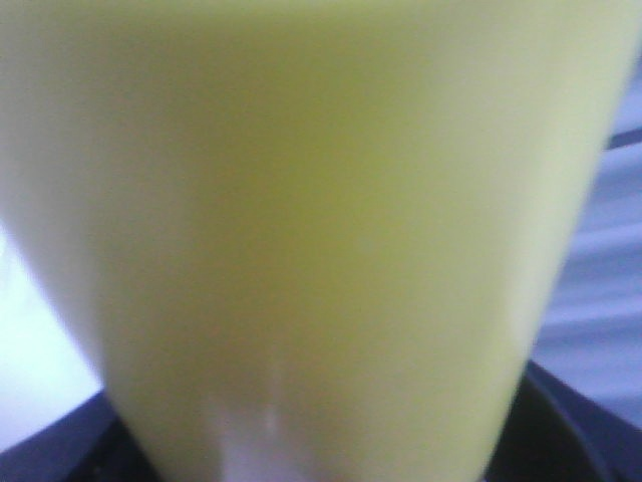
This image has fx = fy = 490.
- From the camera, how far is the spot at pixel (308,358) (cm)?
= 6.1
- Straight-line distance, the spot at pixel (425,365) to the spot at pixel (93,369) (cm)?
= 4.5
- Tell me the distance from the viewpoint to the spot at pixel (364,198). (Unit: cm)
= 5.7
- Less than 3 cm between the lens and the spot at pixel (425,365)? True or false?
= False.
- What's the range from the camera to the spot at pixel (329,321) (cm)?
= 6.0
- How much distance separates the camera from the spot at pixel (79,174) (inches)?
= 2.4
